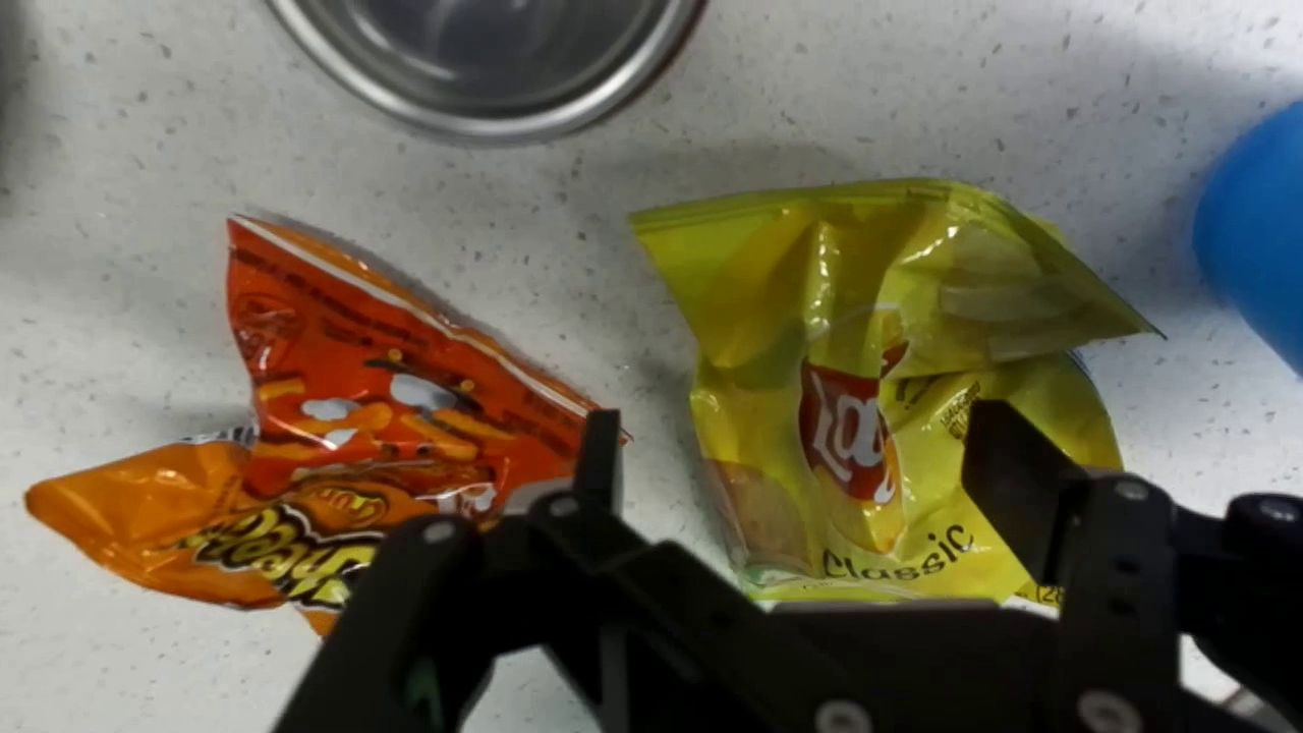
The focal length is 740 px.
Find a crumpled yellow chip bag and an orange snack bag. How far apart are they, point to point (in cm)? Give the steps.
Crumpled yellow chip bag: pixel (865, 407), depth: about 16.2 cm
Orange snack bag: pixel (407, 407), depth: about 18.7 cm
Difference across the image: about 10.8 cm
Depth difference = 18.7 - 16.2 = 2.5 cm
Distance = sqrt(difference across the image^2 + depth difference^2) = sqrt(10.8^2 + 2.5^2) = 11.1 cm
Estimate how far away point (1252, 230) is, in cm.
17.1
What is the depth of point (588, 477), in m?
0.130
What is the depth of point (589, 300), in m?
0.213
